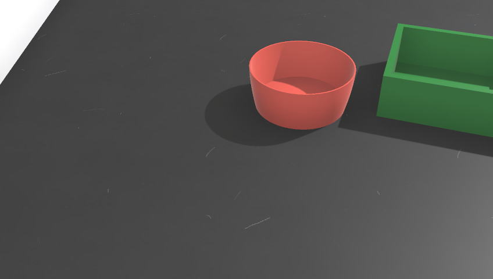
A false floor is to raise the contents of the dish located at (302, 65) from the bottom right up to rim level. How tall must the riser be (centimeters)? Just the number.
4.2
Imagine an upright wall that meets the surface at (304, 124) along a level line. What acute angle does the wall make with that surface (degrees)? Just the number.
11
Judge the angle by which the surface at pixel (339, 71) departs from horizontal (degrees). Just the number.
82
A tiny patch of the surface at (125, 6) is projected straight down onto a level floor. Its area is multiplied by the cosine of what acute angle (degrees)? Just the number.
0
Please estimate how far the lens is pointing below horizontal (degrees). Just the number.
38
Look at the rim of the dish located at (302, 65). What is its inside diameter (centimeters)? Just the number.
10.8
